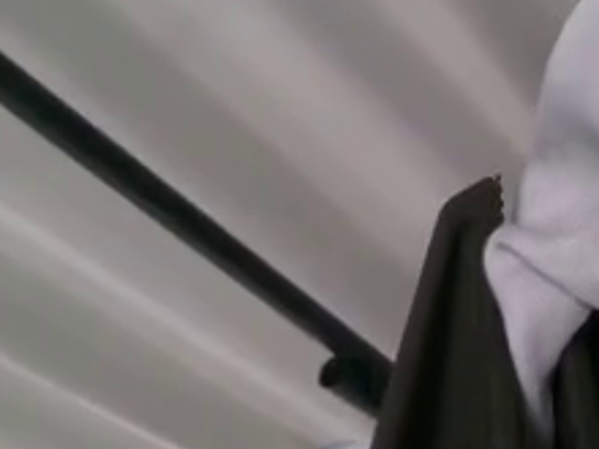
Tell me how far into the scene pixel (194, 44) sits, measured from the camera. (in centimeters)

around 111.8 cm

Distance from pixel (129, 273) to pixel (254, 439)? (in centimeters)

around 42.1 cm

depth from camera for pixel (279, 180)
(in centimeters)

around 125.2 cm

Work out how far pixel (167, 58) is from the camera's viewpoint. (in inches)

around 44.3 in

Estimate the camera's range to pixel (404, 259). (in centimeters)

around 135.4 cm

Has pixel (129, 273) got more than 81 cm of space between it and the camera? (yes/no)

yes

